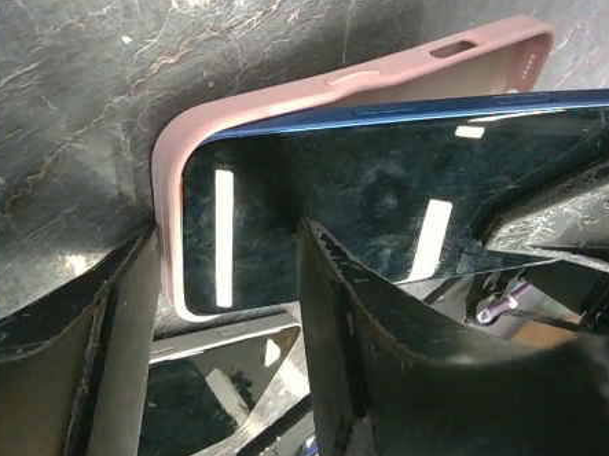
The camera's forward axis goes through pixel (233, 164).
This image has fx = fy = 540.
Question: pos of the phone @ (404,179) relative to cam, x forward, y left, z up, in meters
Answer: (0.151, -0.048, -0.004)

